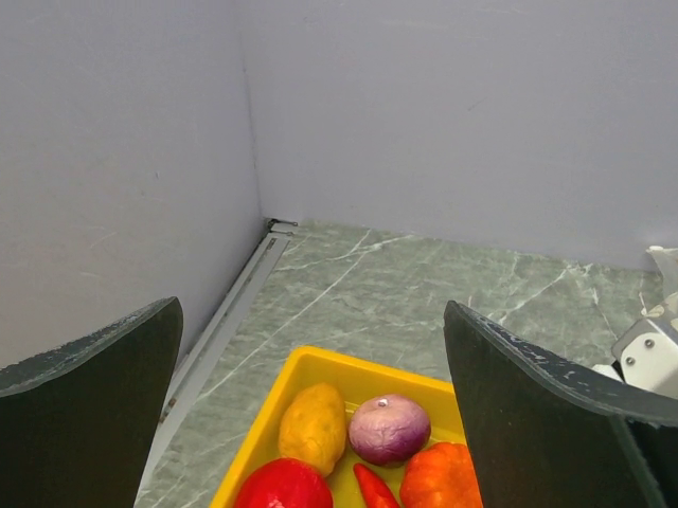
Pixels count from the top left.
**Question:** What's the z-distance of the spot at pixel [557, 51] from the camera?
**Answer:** Approximately 526 mm.

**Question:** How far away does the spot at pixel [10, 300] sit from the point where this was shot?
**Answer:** Approximately 331 mm.

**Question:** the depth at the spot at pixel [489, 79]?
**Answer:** Approximately 565 mm.

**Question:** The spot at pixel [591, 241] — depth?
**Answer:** Approximately 656 mm.

